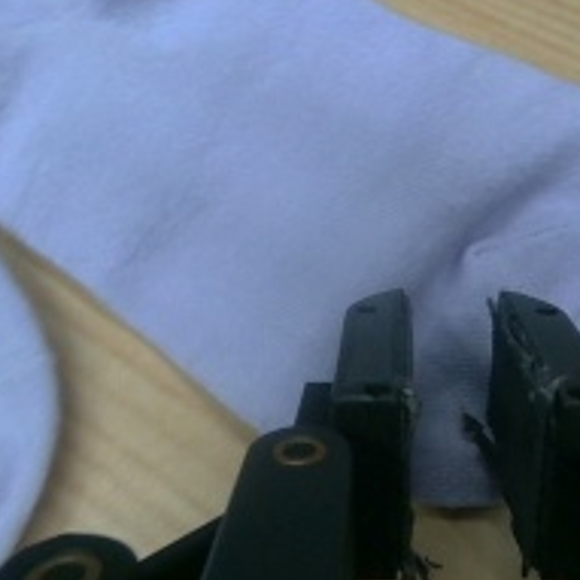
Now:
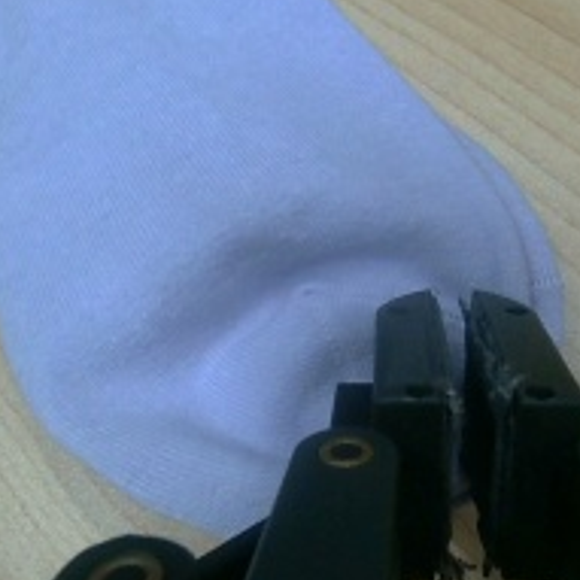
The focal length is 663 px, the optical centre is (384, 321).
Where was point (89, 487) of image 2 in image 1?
out of view
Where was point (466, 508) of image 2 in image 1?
on the gripper
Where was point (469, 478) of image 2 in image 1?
on the gripper
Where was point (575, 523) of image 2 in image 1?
on the gripper
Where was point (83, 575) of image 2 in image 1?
on the gripper
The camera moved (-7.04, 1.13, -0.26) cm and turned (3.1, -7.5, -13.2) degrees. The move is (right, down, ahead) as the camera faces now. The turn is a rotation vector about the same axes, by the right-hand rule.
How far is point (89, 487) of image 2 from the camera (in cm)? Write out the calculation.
Same point in image 1: out of view, so can't triangulate
Estimated depth ≈ 10.6 cm
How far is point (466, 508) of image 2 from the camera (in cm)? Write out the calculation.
Same point in image 1: it moves with the camera, so can't triangulate
Estimated depth ≈ 9.3 cm
